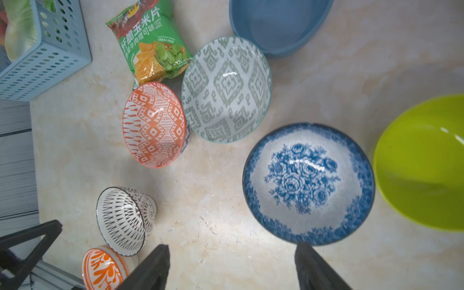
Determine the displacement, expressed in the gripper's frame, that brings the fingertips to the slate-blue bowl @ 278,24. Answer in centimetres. right by 6.2 cm, up by 13.3 cm and forward by 20.2 cm
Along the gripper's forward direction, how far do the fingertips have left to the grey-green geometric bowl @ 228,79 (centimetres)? about 19.6 cm
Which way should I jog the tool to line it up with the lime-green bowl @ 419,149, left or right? right
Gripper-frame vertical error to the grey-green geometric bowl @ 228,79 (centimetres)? up by 7.0 cm
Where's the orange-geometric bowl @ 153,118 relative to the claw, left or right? left
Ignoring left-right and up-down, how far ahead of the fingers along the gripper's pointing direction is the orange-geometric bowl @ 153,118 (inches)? about 8.5 in
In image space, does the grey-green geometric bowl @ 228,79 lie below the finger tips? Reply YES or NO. NO
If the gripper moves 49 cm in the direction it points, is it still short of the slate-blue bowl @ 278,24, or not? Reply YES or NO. NO
